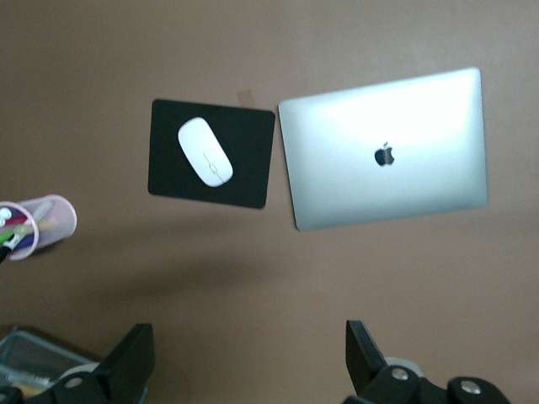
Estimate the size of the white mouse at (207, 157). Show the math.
Actual size ~ 11.4 cm
Edges: (187, 122), (222, 184)
Size in pixels = sqrt((222 - 187)**2 + (184 - 122)**2) = 71 px
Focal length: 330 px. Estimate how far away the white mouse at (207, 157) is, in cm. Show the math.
Depth = focal length * actual size / size in pixels = 330 * 11.4 / 71 = 53.0 cm
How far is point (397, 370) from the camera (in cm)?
10.5
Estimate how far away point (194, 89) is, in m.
0.53
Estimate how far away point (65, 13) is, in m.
0.53
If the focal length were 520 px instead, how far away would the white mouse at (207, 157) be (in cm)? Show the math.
Depth = focal length * actual size / size in pixels = 520 * 11.4 / 71 = 83.5 cm
